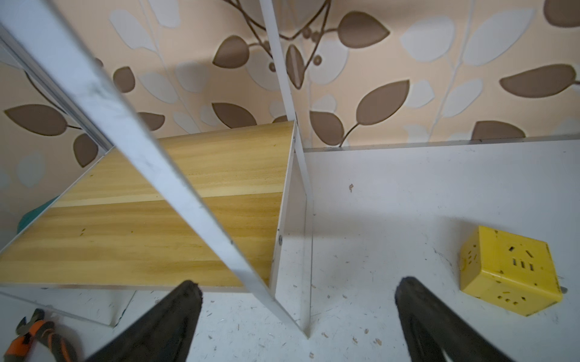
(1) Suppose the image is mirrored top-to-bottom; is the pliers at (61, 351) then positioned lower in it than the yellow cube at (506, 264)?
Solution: No
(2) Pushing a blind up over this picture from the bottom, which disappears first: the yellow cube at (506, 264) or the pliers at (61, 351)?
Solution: The pliers
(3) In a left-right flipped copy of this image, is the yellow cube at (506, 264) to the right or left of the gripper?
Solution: Left
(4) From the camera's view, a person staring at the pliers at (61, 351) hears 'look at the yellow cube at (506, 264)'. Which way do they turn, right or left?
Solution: Right
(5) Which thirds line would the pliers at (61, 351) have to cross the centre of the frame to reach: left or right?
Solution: Right
